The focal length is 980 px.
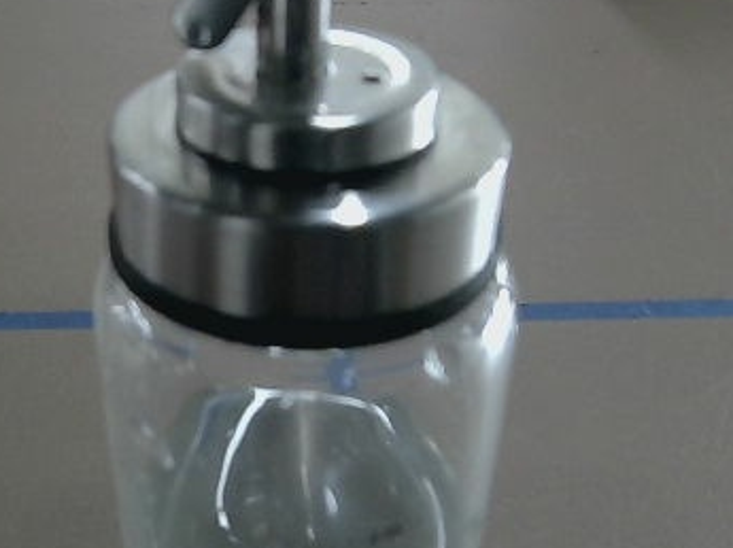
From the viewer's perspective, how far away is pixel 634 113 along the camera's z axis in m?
0.53

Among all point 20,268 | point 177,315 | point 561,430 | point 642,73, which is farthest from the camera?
point 642,73

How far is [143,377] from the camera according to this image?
0.438 feet

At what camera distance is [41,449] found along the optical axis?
0.978 ft

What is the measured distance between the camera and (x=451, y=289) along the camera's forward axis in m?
0.13

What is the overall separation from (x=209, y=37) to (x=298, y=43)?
0.039 ft

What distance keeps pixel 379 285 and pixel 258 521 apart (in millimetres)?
43

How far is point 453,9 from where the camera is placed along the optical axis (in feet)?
2.08

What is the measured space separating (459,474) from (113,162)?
74mm

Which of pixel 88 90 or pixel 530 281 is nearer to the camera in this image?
pixel 530 281

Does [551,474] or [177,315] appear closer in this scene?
[177,315]

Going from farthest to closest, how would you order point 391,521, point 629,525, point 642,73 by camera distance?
point 642,73, point 629,525, point 391,521

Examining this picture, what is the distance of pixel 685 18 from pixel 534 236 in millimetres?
294

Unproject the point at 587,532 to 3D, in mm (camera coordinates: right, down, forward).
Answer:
(63, 75, 293)

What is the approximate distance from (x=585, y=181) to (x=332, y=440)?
351mm

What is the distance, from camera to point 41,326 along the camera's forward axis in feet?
1.14

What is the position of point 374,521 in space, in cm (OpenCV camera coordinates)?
(0.1, 3.6, 14.5)

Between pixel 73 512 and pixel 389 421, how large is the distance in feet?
0.57

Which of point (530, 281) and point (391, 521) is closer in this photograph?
point (391, 521)

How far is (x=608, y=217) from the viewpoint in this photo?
43.9 cm

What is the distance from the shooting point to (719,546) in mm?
294

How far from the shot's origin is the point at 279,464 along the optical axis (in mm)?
136

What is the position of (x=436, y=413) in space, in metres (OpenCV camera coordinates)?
(0.010, 0.020, 0.143)
